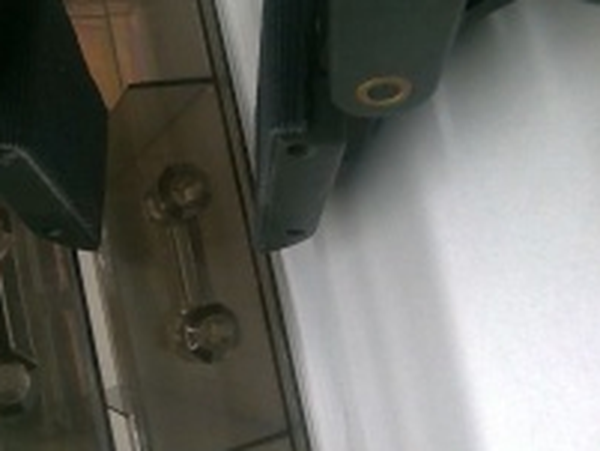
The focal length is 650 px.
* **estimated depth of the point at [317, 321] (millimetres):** 121
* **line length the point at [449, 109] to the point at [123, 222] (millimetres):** 62
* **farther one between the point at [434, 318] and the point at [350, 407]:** point at [350, 407]
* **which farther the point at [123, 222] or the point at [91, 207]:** point at [123, 222]
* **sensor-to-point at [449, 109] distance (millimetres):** 83
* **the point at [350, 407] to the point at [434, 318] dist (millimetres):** 32
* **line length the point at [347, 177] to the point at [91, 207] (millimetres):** 38
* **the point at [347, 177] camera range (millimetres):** 99
